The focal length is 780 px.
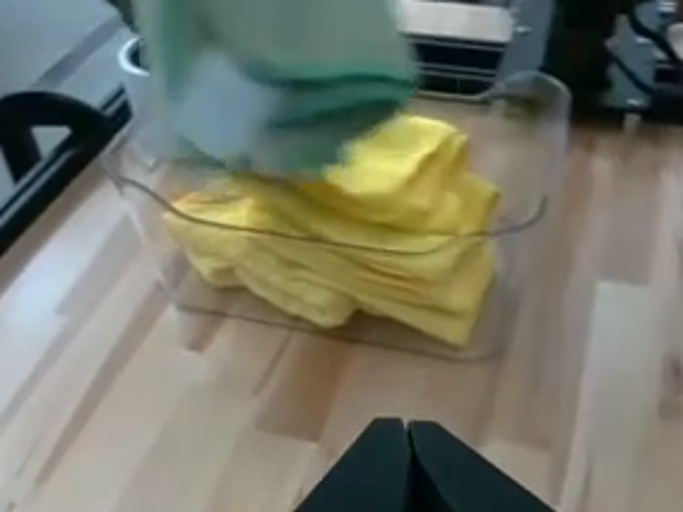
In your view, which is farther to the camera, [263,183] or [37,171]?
[37,171]

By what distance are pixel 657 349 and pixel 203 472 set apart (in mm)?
278

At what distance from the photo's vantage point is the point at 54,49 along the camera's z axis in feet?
9.28

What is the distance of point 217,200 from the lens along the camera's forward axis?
505mm

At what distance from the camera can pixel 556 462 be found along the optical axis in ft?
1.34

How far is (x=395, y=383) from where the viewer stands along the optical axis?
458mm

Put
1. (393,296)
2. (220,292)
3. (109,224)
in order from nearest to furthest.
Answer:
(393,296), (220,292), (109,224)

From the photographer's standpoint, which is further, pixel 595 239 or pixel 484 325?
pixel 595 239

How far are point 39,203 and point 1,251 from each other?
0.06m

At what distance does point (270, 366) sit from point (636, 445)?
0.21 metres

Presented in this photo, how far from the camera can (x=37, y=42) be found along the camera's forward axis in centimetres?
288.7

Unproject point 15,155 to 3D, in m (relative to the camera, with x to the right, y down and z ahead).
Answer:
(-0.283, -0.087, 0.688)

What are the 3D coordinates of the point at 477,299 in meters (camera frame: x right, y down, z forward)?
(0.082, 0.027, 0.471)

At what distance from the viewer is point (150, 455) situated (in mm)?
430

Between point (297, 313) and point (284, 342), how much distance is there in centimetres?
2.0

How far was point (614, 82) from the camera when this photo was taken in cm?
65.8

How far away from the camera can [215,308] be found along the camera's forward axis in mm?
518

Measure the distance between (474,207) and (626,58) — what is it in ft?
0.86

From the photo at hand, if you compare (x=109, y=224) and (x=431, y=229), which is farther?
(x=109, y=224)

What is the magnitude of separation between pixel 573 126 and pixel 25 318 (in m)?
0.45

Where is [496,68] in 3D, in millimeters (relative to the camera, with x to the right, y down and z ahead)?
(143, -171, 735)

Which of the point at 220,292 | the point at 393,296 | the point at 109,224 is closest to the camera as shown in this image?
the point at 393,296

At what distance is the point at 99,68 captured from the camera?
2.69 m
